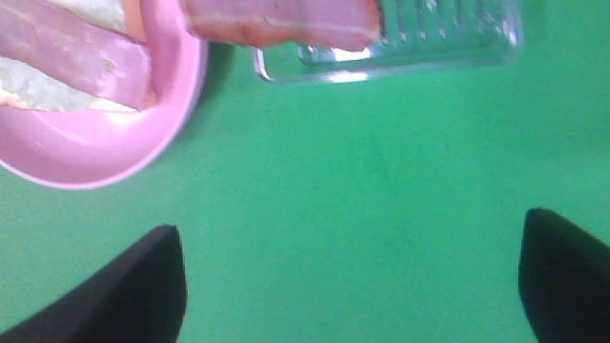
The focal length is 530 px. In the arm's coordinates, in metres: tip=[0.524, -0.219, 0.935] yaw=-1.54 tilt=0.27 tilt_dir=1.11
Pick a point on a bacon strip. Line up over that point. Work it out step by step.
Bacon strip: at (280, 2)
Spot straight below the gripper: (413, 94)
Error right in the picture ≈ -0.065 m
Error up in the picture ≈ 0.051 m
Picture right, in the arm's axes = (cos(yaw), sin(yaw)) = (cos(-1.54), sin(-1.54)) = (0.031, -1.000)
Picture up, in the arm's axes = (-sin(yaw), cos(yaw)) = (1.000, 0.031)
Move = error right · picture right + error up · picture up = -0.065 · (0.031, -1.000) + 0.051 · (1.000, 0.031) = (0.049, 0.067) m
Goal = tip + move = (0.524, -0.219) + (0.049, 0.067) = (0.573, -0.152) m
Distance to move = √(0.049² + 0.067²) = 0.083 m
Lined up before the move (within 0.02 m)? 0.083 ≥ 0.02, so no
